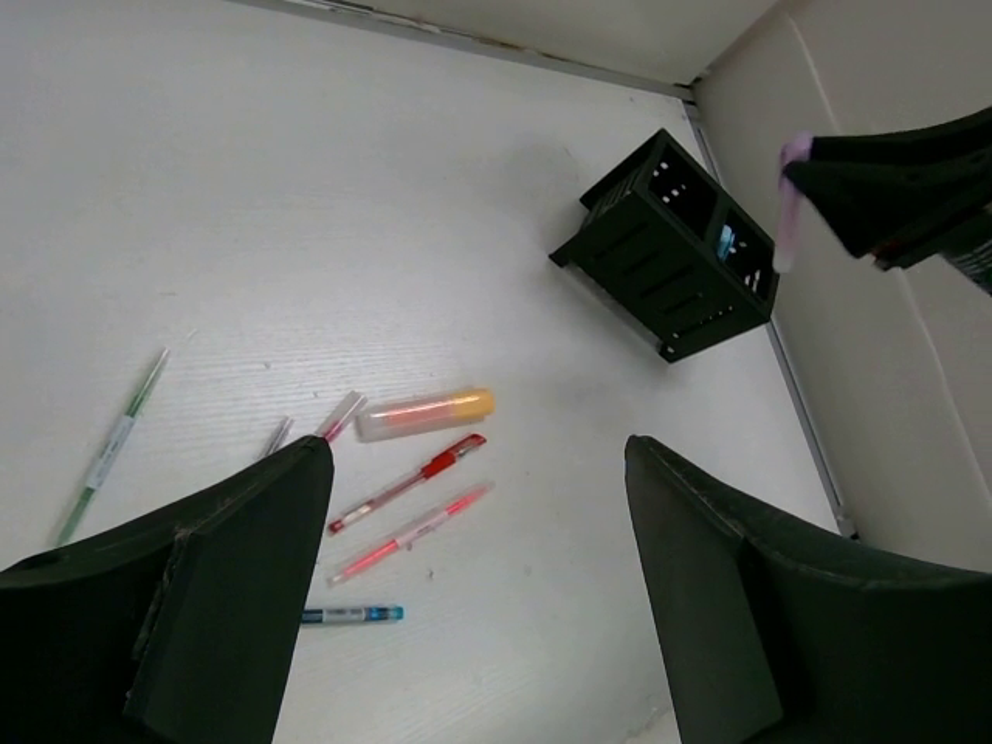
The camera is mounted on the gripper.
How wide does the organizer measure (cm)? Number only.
14.8
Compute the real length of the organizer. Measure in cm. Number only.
22.0
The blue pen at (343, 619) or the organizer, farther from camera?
organizer
